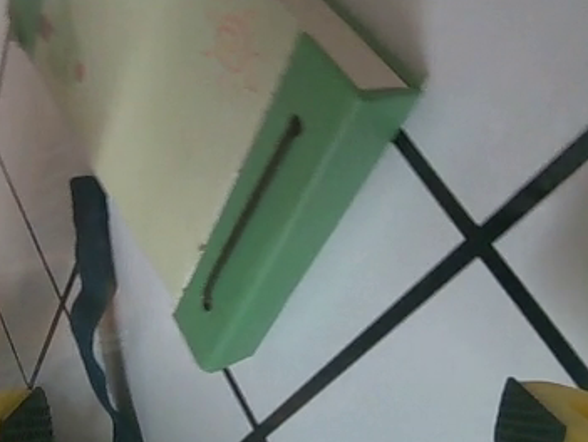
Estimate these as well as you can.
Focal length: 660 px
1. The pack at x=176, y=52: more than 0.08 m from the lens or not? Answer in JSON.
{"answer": true}
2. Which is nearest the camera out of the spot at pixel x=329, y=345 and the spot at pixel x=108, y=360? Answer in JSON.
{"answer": "spot at pixel x=329, y=345"}
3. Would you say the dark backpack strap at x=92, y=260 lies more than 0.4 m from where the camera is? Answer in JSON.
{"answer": false}
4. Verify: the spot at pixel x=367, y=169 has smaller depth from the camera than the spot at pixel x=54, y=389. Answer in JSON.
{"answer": true}
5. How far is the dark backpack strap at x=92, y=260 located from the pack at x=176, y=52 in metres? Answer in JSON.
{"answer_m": 0.118}
